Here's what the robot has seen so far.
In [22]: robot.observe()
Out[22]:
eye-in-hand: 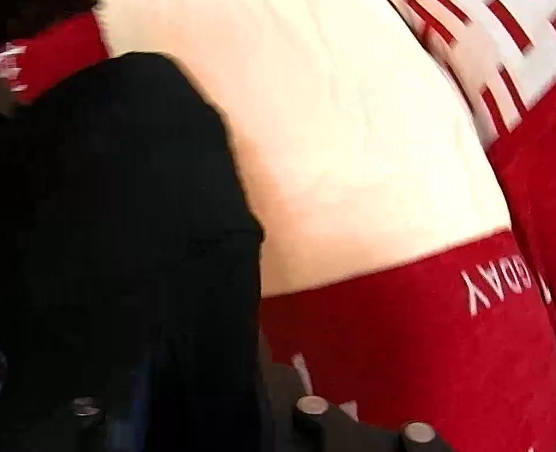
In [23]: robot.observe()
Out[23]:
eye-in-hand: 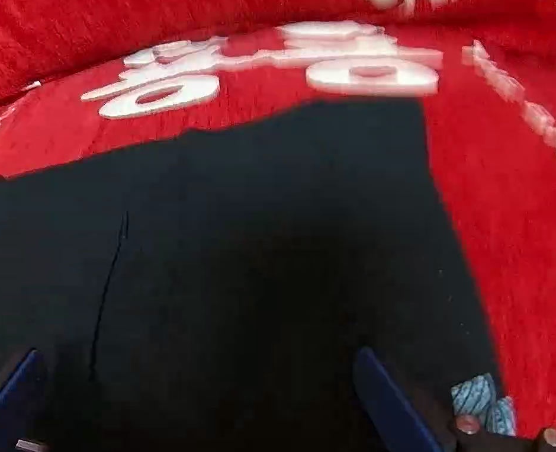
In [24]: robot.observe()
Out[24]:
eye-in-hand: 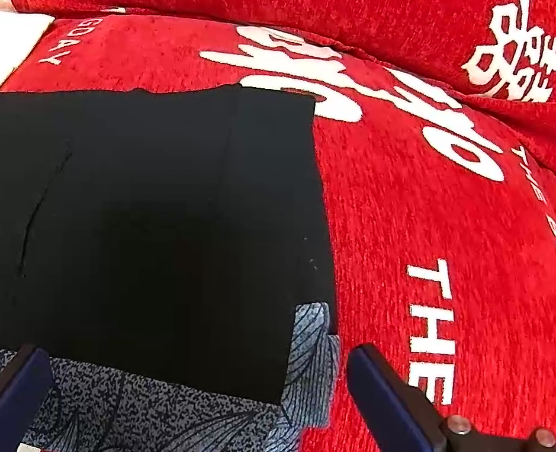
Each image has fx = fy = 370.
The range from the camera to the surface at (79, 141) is 0.165 meters.
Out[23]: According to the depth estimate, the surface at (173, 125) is 0.272 meters from the camera.
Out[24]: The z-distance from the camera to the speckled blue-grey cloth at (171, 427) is 0.116 meters.
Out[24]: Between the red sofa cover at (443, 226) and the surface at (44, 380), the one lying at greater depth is the red sofa cover at (443, 226).
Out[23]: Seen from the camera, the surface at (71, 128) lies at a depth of 0.301 meters.
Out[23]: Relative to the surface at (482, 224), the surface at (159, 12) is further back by 0.182 meters.
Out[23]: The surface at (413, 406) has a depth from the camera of 0.077 meters.
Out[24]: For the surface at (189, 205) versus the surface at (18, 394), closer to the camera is the surface at (18, 394).
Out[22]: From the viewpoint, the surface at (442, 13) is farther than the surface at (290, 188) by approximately 0.132 meters.
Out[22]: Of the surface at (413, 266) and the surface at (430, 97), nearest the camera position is the surface at (413, 266).
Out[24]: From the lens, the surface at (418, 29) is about 0.387 meters away.
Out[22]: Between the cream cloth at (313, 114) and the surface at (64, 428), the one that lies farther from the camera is the cream cloth at (313, 114).
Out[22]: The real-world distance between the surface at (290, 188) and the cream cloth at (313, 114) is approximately 0.079 meters.
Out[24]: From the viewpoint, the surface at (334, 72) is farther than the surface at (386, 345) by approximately 0.172 meters.
